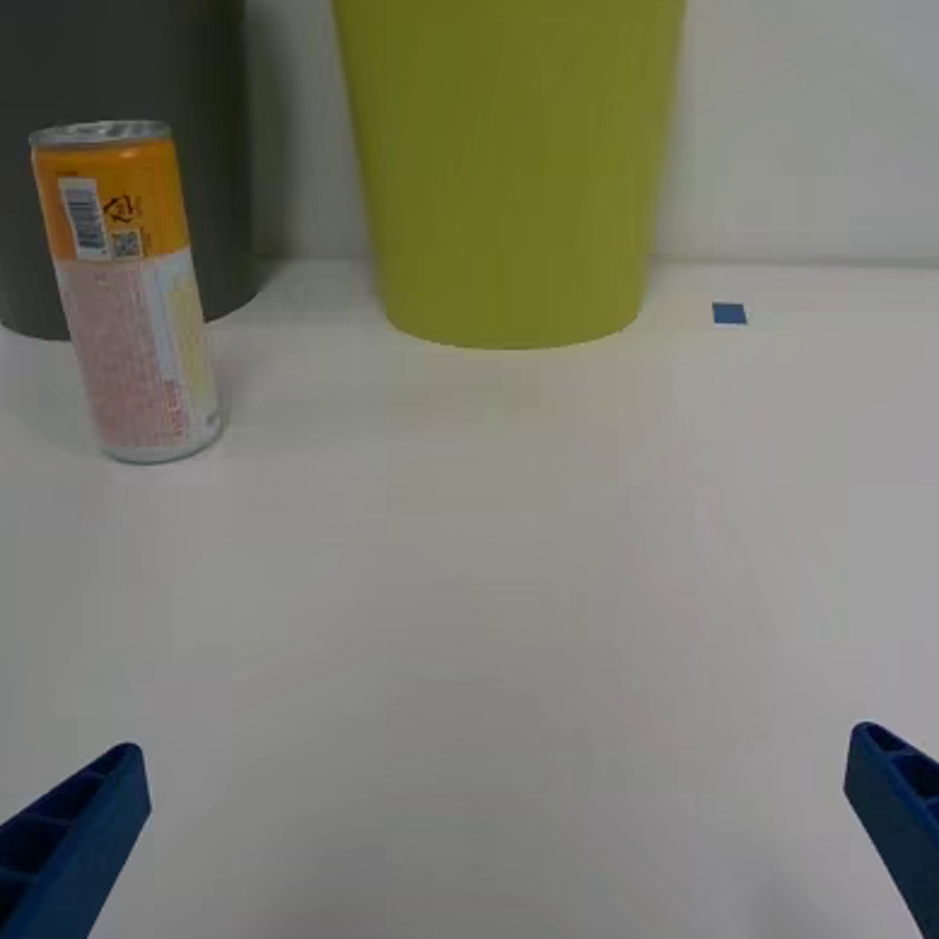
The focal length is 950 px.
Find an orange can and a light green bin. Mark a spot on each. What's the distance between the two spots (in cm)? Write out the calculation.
Orange can: pixel (114, 213), depth ≈ 35.2 cm
Light green bin: pixel (512, 68), depth ≈ 44.3 cm
Offset in the image plane ≈ 17.7 cm
Depth offset = 44.3 - 35.2 = 9.1 cm
Total distance = √(offset in the image plane² + depth offset²) = √(17.7² + 9.1²) = 19.9 cm
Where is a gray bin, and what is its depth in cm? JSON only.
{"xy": [20, 6], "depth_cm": 44.7}
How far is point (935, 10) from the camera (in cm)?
57.1
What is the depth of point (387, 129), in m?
0.482
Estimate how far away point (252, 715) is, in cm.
27.5
